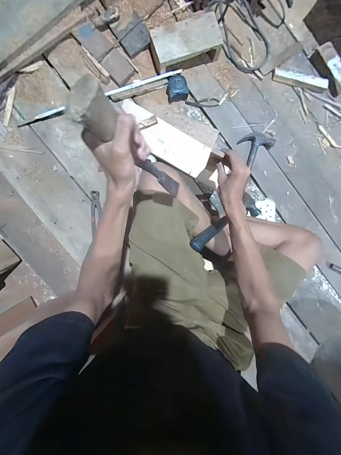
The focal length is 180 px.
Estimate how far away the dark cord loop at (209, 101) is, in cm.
65.9
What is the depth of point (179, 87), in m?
0.619
